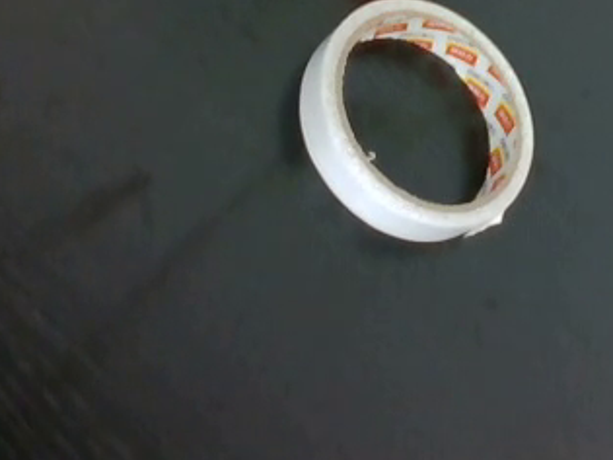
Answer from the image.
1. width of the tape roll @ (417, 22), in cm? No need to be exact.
10
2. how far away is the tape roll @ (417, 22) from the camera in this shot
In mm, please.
486
